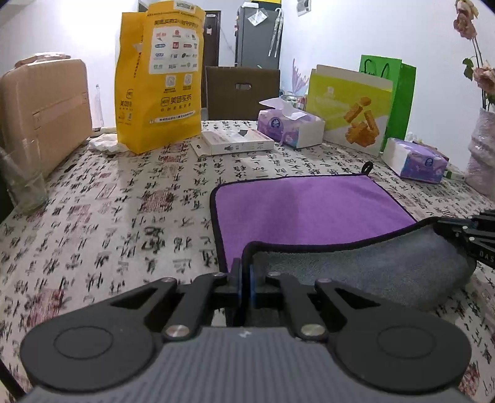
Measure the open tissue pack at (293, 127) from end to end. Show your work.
Actual span ≈ 16.7 cm
Endpoints: (260, 110), (322, 142)
Apparent span = √((322 - 260)² + (142 - 110)²) = 70 px
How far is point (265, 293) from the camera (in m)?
0.090
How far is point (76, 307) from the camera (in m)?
0.151
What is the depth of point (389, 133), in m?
0.526
